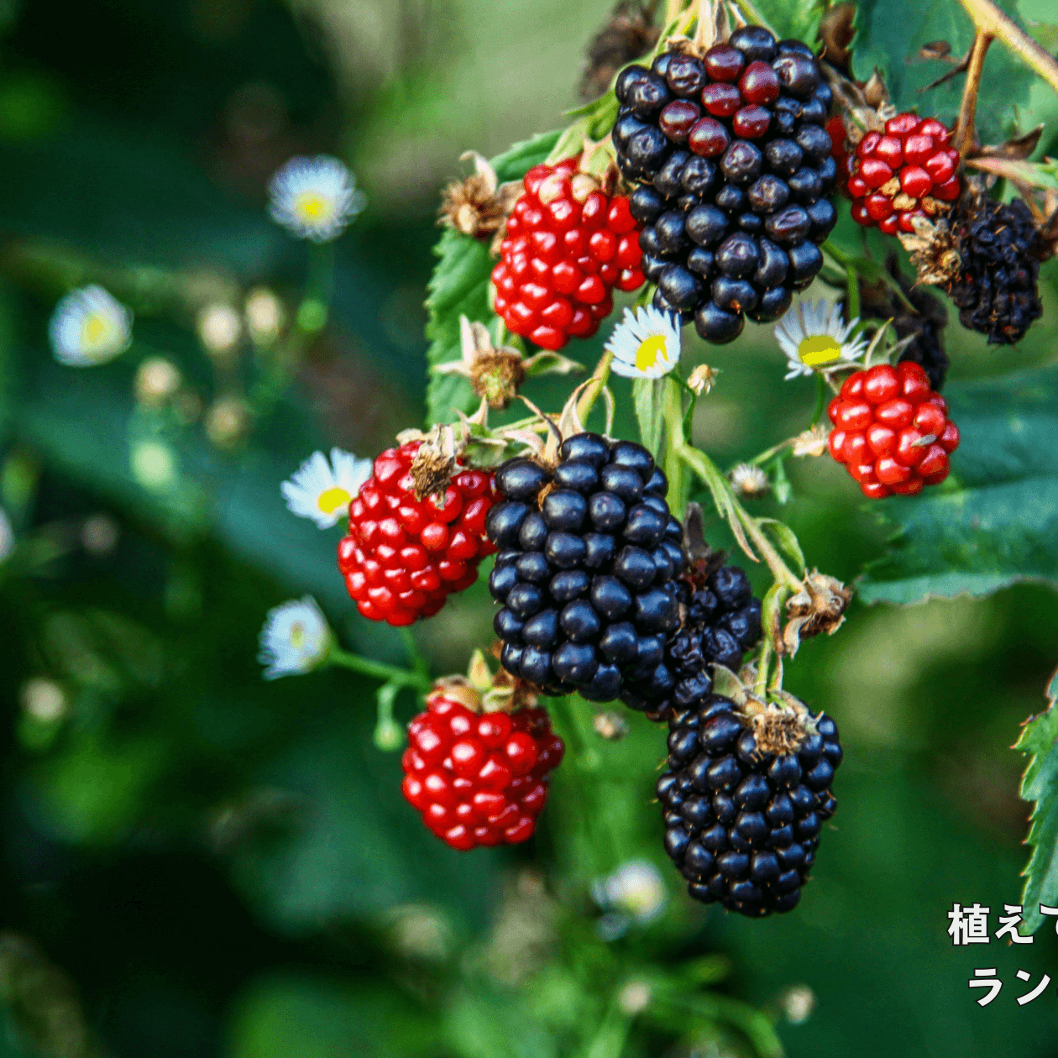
- Quick one: is the unripe red berry located at [567, 253] under 3 centimeters wide? Reply YES or NO.
- YES
- Find the distance between the unripe red berry located at [567, 253] and the camera. Answer in cm. Answer in a sentence.
- The camera sees the unripe red berry located at [567, 253] at a depth of 11.5 centimeters.
- What's the physical length of the ripe black blackberry located at [729, 177] in cm? Answer in a sentence.
- Along its longest axis, the ripe black blackberry located at [729, 177] measures 2.3 centimeters.
- The ripe black blackberry located at [729, 177] — how wide is it in reality in cm? Answer in a sentence.
- The span of the ripe black blackberry located at [729, 177] from edge to edge is 1.7 centimeters.
- Estimate how far from the lens the ripe black blackberry located at [729, 177] is. Answer in cm. Answer in a sentence.
- The camera is separated from the ripe black blackberry located at [729, 177] by 10.7 centimeters.
